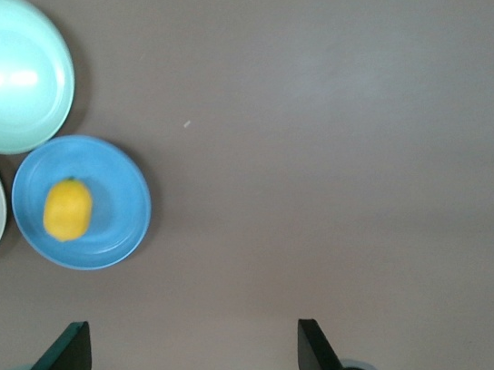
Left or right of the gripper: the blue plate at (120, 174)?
Looks like left.
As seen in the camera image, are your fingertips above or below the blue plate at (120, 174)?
In the camera image, the fingertips are below the blue plate at (120, 174).
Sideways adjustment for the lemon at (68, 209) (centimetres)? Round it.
Should be 18 cm left.
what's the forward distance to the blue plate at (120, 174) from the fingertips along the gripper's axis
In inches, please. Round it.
The blue plate at (120, 174) is 14 in ahead.
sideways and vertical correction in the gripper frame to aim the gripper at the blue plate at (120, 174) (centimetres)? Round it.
Move 13 cm left and 6 cm up.
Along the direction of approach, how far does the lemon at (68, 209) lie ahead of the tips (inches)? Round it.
Around 12 in to go.
